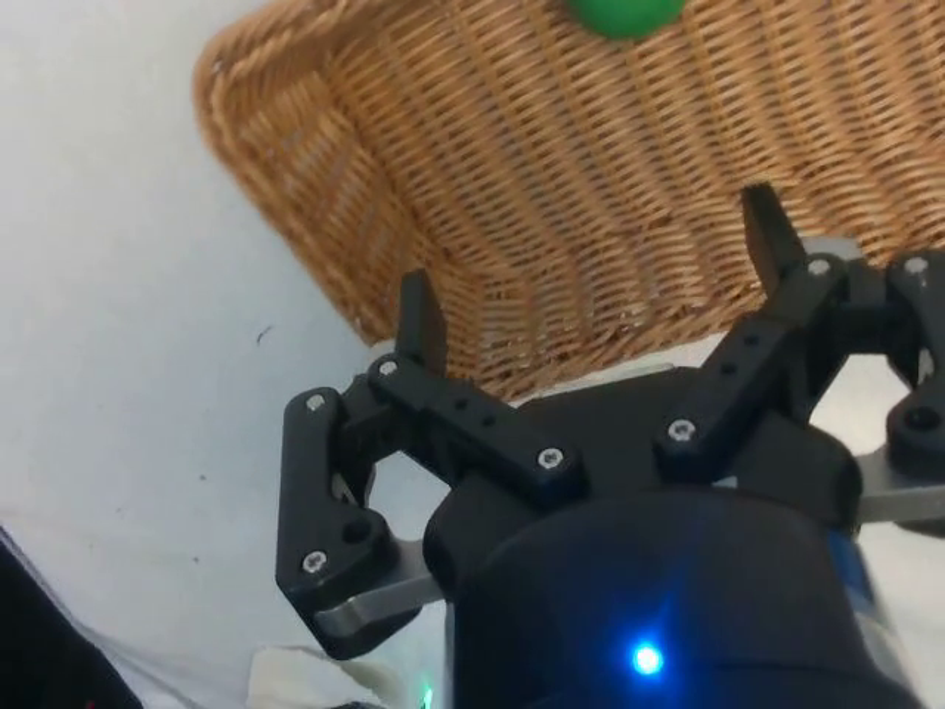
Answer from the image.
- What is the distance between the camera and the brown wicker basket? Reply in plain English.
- Maybe 382 mm.
